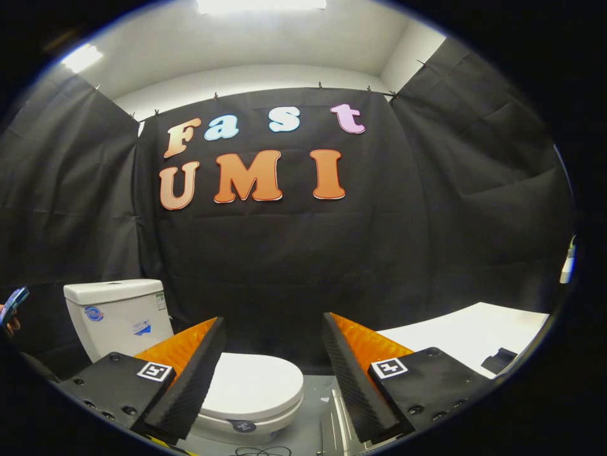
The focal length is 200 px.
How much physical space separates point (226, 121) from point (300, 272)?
1286 millimetres

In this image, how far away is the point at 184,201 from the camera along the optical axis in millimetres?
1169

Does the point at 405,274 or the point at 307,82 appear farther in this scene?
the point at 307,82

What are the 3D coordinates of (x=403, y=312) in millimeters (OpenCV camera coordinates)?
(624, 567, 1014)

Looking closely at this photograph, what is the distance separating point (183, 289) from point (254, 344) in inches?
25.09

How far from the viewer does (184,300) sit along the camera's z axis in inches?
44.04

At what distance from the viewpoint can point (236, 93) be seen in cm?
127.6

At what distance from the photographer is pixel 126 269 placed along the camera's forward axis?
0.962 meters

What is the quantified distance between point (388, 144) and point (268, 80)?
1188 millimetres

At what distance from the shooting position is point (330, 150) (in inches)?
44.50

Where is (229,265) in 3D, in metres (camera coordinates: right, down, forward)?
(-0.422, 0.247, 1.108)

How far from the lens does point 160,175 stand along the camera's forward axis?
3.960ft

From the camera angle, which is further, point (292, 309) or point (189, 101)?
point (189, 101)

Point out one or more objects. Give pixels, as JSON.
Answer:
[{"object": "white tabletop", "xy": [465, 335]}, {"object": "phone", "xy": [12, 305]}]

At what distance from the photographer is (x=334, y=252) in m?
1.074

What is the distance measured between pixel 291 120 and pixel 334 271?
1.104 metres

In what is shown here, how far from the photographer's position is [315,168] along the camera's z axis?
1126mm
